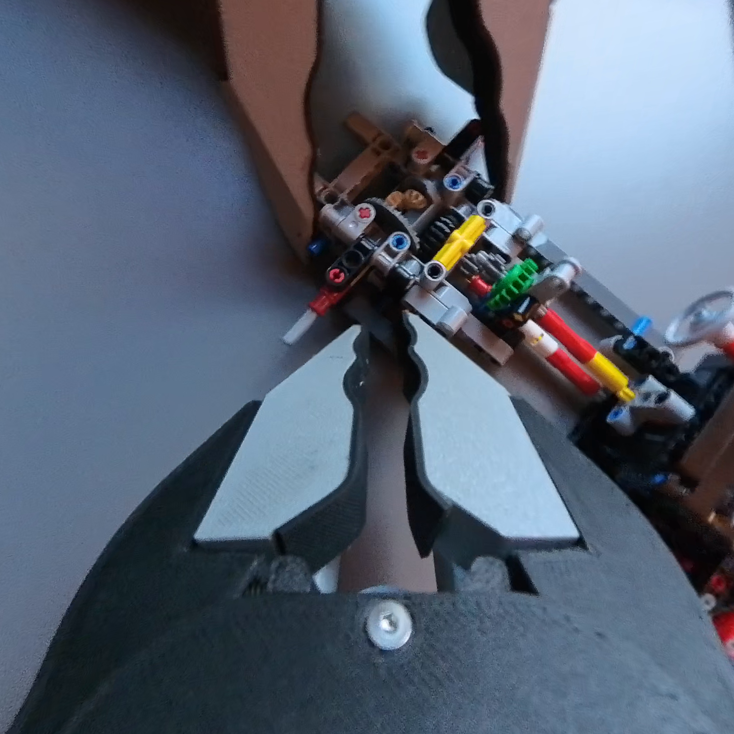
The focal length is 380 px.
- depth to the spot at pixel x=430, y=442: 8 centimetres
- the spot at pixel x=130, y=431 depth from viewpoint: 15 centimetres
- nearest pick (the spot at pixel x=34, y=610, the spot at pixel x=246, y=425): the spot at pixel x=246, y=425
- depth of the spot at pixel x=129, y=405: 15 centimetres
